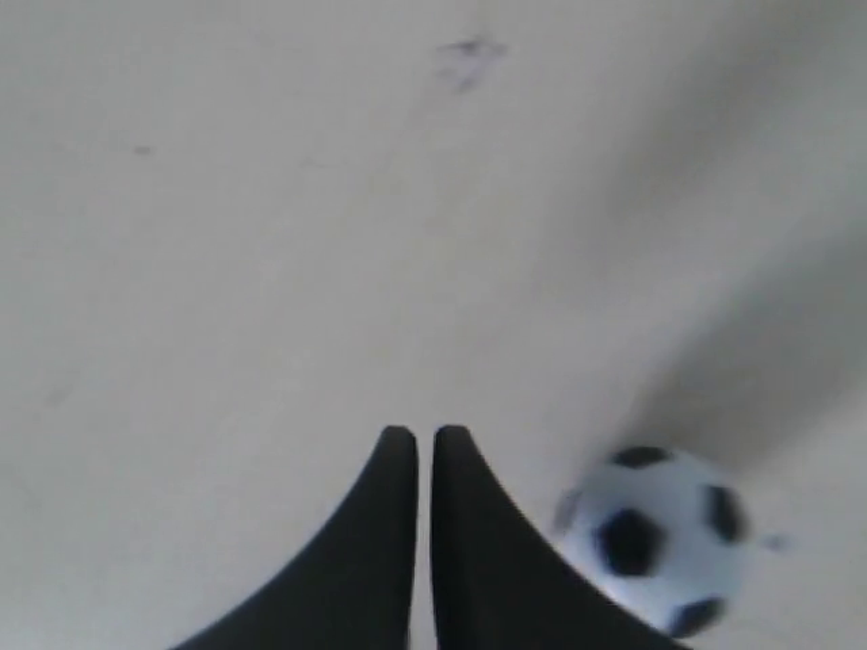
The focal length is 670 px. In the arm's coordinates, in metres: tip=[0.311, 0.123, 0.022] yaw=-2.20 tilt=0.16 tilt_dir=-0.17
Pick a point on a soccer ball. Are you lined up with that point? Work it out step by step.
Soccer ball: at (657, 538)
Where the gripper would land: (436, 415)
Error right in the image ≈ 0.039 m
Error up in the image ≈ -0.006 m
Image right, in the arm's axes = (cos(yaw), sin(yaw)) = (cos(-2.20), sin(-2.20)) = (-0.589, -0.808)
Image up, in the arm's axes = (-sin(yaw), cos(yaw)) = (0.808, -0.589)
Move = error right × image right + error up × image up = 0.039 × (-0.589, -0.808) + (-0.006) × (0.808, -0.589) = (-0.028, -0.028) m
Target = tip + move = (0.311, 0.123) + (-0.028, -0.028) = (0.283, 0.095) m
Distance to move = √((-0.028)² + (-0.028)²) = 0.040 m
Lined up (within 0.02 m)? 0.040 ≥ 0.02, so no
